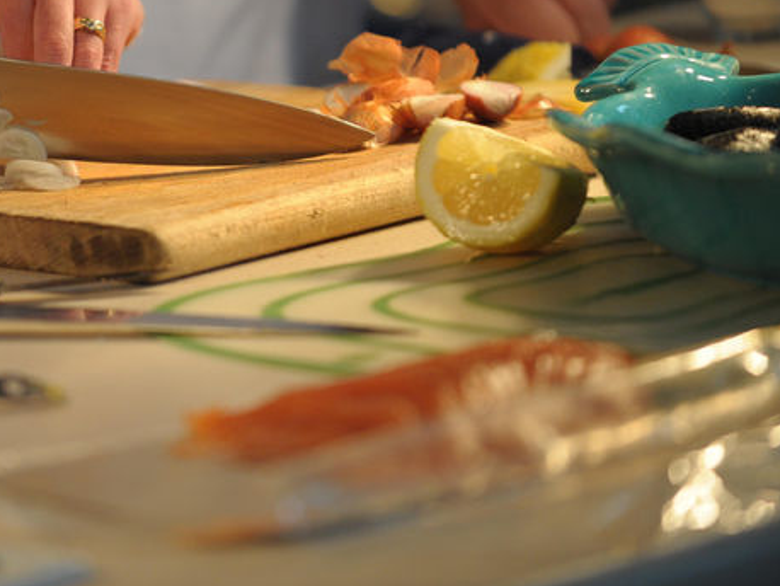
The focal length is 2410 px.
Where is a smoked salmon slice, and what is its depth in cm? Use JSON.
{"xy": [395, 397], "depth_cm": 86.9}
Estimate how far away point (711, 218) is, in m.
1.057
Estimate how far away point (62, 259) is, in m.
1.192
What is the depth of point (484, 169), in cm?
114.4
